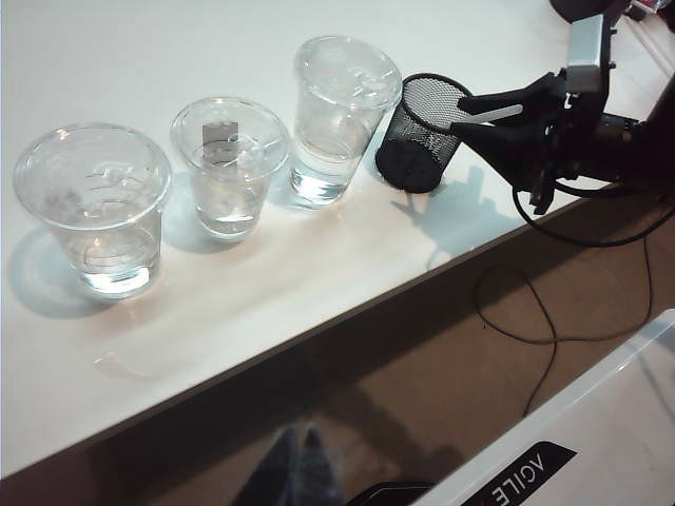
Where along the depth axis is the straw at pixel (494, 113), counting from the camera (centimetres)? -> 45.6
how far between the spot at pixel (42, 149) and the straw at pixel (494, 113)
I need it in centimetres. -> 37.4
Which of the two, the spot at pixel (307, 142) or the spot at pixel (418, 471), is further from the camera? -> spot at pixel (418, 471)
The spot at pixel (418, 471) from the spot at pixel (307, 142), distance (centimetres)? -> 96.1
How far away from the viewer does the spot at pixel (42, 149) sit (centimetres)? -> 32.3
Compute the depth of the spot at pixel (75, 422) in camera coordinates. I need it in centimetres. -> 35.4
